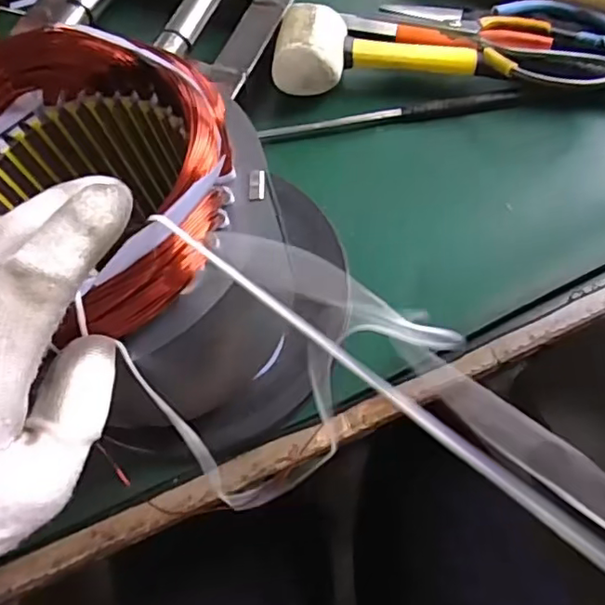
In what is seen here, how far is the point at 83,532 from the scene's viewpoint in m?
0.355

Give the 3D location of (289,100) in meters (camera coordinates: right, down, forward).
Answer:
(-0.010, -0.160, 0.462)

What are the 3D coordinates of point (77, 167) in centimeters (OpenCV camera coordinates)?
(-11.3, -6.8, 29.9)

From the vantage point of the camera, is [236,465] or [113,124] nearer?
[113,124]

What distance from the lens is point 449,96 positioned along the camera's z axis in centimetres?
43.5

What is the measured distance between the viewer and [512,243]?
394mm

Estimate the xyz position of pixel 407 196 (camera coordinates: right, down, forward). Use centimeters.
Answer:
(7.5, -7.5, 41.6)

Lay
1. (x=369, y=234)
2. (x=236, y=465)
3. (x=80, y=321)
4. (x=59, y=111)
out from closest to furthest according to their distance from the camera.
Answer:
(x=80, y=321), (x=59, y=111), (x=236, y=465), (x=369, y=234)

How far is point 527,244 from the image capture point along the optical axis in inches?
15.40

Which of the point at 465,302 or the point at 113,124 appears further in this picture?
the point at 465,302

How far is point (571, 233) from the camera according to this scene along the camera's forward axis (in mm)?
390

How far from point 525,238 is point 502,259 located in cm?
2.3

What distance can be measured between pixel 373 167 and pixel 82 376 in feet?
0.929

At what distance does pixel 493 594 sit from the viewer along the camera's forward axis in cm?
48.7

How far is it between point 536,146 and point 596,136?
0.145 ft

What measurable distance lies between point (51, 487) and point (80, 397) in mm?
29

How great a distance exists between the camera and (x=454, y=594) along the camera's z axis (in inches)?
19.37

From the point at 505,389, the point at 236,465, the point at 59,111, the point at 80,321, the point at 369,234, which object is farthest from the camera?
the point at 505,389

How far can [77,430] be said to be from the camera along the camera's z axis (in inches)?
7.90

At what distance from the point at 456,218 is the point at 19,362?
1.019 ft

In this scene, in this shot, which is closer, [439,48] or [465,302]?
[465,302]

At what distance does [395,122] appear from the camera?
0.436m

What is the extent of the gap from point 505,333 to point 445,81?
199 mm
